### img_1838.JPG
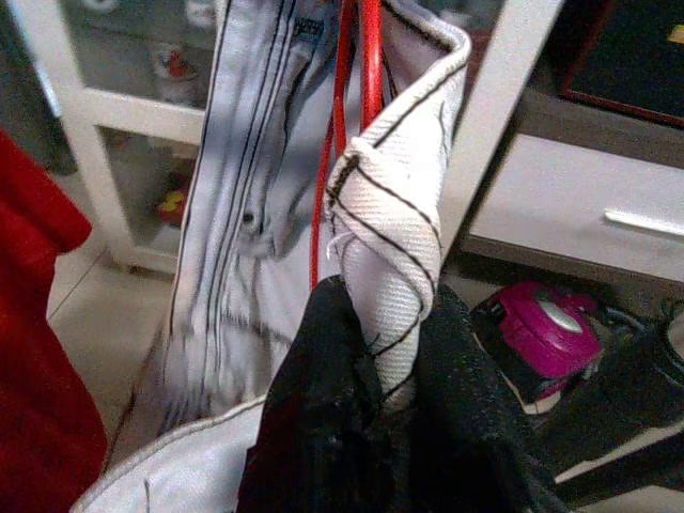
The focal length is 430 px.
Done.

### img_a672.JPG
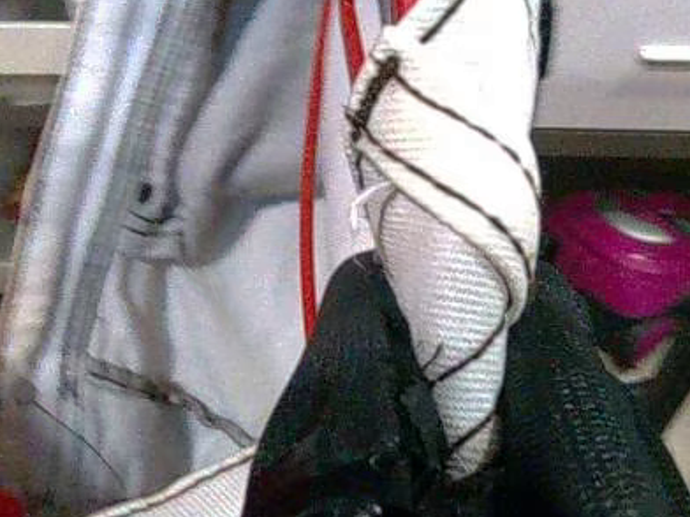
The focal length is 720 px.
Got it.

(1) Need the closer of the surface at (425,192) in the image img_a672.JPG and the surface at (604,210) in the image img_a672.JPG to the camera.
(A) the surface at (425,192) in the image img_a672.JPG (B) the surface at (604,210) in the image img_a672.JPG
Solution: A
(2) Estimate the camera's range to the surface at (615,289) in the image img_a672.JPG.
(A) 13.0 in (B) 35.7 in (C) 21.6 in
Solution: B
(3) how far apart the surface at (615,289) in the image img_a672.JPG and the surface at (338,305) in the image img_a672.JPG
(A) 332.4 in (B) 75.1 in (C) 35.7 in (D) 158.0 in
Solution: C
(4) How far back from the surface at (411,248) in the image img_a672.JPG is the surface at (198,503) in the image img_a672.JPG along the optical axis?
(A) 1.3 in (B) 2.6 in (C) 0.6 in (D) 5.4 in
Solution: A
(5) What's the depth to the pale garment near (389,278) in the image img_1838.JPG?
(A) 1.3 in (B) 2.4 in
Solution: B
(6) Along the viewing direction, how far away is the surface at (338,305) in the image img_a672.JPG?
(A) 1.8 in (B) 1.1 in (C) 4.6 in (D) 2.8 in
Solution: D
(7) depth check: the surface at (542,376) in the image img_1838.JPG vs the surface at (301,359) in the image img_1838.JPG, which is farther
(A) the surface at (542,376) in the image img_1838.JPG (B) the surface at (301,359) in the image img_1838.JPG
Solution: A
